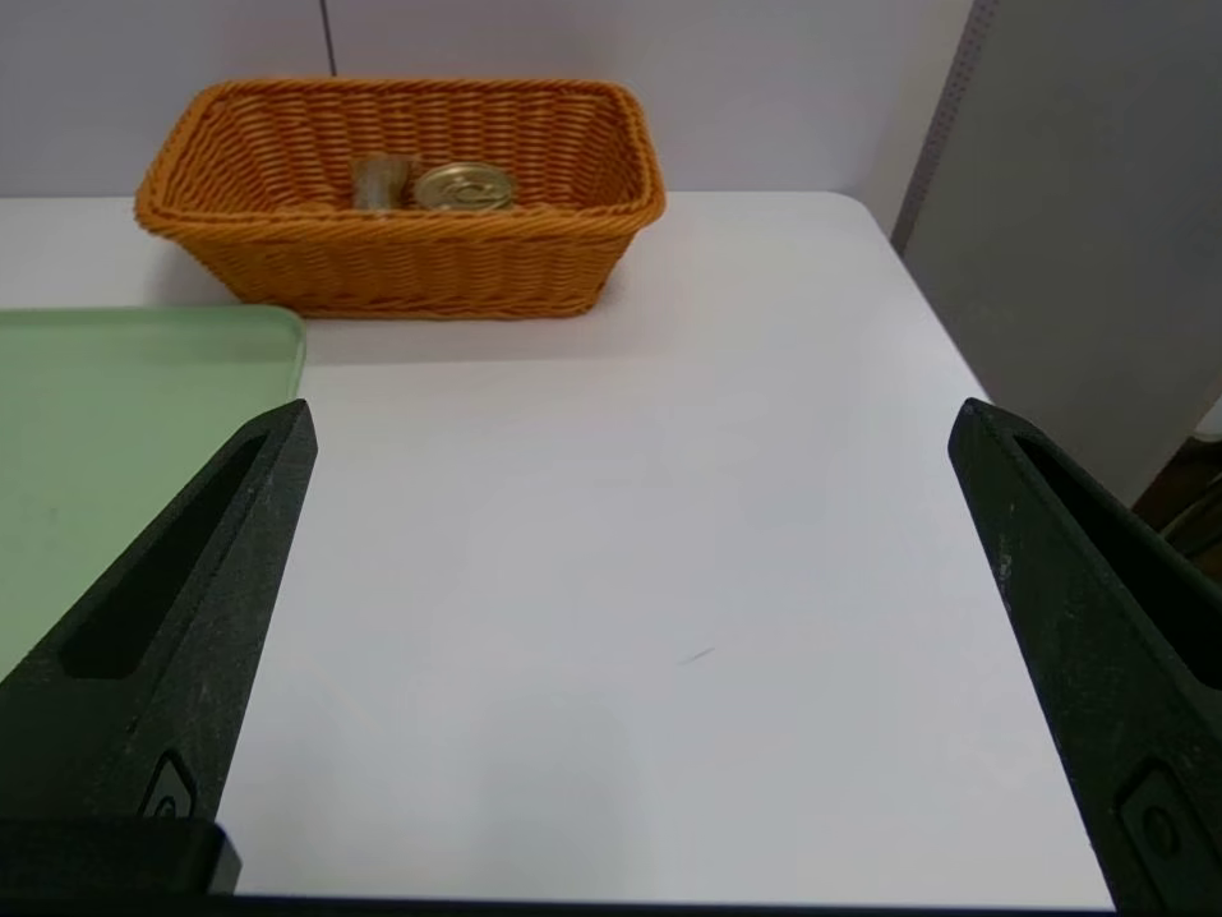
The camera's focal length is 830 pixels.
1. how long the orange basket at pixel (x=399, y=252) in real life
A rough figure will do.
approximately 29 cm
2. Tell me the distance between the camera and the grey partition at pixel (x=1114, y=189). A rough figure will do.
approximately 77 cm
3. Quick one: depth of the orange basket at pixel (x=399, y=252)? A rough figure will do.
approximately 46 cm
